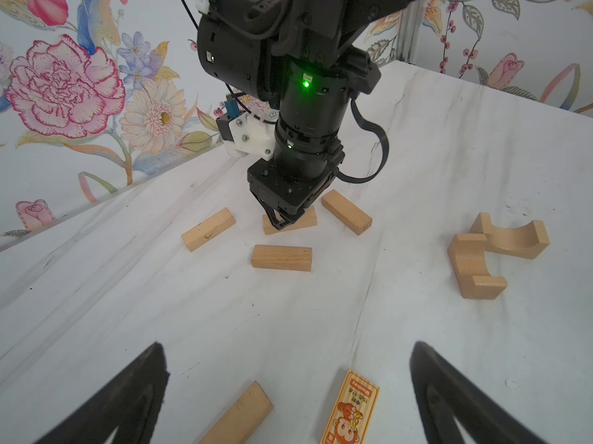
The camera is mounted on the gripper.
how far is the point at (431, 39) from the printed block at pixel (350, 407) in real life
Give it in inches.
31 in
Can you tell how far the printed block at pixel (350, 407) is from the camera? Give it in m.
0.21 m
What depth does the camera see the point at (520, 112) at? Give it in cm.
45 cm
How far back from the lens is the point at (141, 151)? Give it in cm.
48 cm
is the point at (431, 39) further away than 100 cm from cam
no
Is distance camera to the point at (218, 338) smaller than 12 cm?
no
